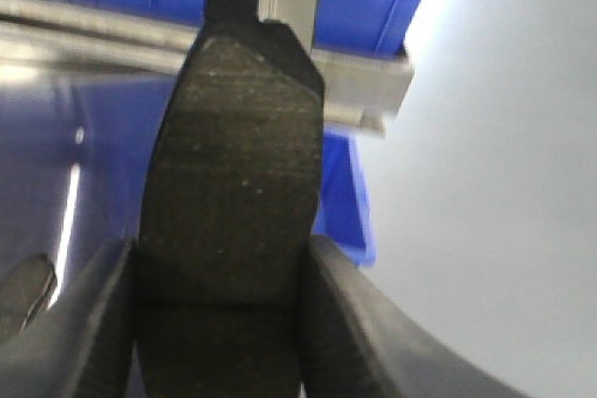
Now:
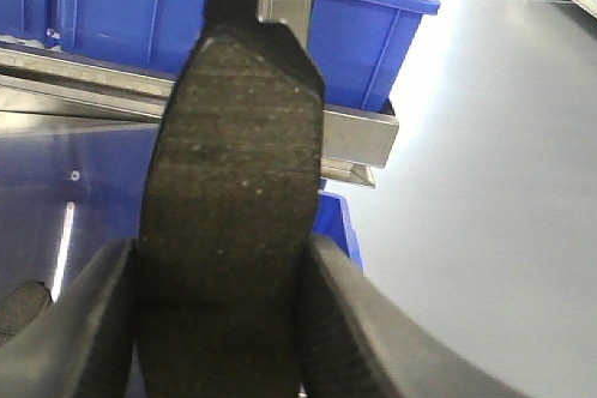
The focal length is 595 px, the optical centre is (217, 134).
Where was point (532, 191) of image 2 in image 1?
[544, 117]
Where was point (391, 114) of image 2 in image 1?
[404, 62]
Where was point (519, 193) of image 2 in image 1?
[531, 119]
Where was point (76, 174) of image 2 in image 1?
[79, 134]
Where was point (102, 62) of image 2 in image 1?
[101, 6]
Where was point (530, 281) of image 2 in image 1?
[537, 208]
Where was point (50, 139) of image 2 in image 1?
[51, 94]
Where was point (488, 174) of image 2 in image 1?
[500, 100]
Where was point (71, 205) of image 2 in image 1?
[75, 167]
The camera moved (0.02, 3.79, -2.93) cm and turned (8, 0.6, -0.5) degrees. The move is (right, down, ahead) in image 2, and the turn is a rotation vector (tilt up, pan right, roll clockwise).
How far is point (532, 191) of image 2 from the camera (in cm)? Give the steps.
In image 1: (544, 117)
Lens distortion: small
With the camera's turn undone = (544, 117) rotated by (-8, -0.6, 0.5) degrees = (538, 203)
Disparity in y = 203 - 191 = 12 px
Pixels from centre = 203 - 134 = 69 px
Depth = (focal length * move down - pixels from centre * move ahead) / disparity = (595 * 3.79 - 69 * (-2.93)) / 12 = (2255.05 - (-202.17)) / 12 = 2457.22 / 12 = 204.8 cm
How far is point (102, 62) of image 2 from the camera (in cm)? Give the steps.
In image 1: (101, 6)
Lens distortion: small
With the camera's turn undone = (101, 6) rotated by (-8, -0.6, 0.5) degrees = (98, 90)
Disparity in y = 90 - 62 = 28 px
Pixels from centre = 90 - 134 = -44 px
Depth = (focal length * move down - pixels from centre * move ahead) / disparity = (595 * 3.79 - (-44) * (-2.93)) / 28 = (2255.05 - 128.92) / 28 = 2126.13 / 28 = 75.9 cm
